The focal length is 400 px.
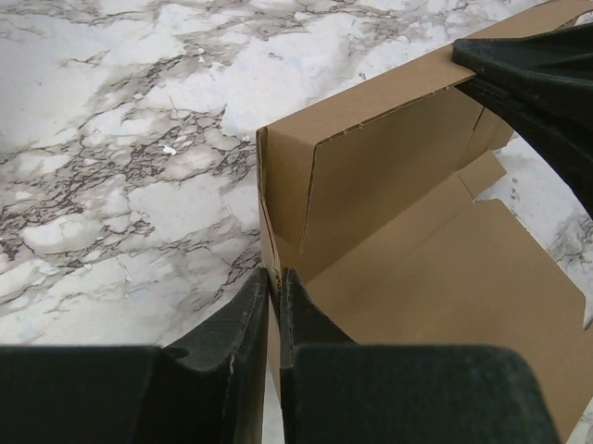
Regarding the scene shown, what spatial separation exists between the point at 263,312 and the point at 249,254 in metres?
0.145

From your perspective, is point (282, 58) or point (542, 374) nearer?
point (542, 374)

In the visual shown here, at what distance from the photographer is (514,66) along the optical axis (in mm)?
163

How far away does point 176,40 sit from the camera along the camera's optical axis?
30.7cm

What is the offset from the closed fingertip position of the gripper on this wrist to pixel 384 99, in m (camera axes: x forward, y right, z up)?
(0.010, 0.042, 0.069)

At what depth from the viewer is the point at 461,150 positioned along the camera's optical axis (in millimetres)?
306

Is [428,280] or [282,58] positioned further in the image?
[282,58]

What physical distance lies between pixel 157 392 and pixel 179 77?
0.294 metres

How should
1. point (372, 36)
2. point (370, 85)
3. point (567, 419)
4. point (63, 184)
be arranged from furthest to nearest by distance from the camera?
point (372, 36) → point (567, 419) → point (63, 184) → point (370, 85)

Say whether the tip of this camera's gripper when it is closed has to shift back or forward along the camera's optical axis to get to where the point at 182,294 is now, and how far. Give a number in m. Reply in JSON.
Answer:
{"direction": "forward", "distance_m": 0.085}

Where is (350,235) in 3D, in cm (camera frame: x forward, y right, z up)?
(26.2, 3.5, -0.9)

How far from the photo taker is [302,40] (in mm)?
349

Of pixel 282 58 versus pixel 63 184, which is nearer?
pixel 63 184

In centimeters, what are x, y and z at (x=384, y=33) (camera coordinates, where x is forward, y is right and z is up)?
(38.8, 8.5, 18.2)

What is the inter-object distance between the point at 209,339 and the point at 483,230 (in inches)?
11.44

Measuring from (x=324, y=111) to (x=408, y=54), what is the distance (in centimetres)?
27.7

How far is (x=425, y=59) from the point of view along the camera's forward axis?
184 millimetres

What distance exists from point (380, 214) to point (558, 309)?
0.168 meters

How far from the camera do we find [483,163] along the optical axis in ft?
1.142

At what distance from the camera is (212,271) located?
0.245 meters

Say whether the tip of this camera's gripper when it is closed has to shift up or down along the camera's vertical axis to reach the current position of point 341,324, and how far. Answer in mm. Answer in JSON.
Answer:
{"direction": "down", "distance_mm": 44}

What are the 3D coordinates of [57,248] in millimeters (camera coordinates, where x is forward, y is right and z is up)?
(223, -134, -15)

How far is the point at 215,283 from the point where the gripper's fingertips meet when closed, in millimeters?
104

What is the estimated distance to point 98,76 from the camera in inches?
10.80

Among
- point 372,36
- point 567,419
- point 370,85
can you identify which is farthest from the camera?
point 372,36

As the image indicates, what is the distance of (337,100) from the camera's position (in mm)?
160

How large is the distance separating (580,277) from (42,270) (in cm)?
40.1
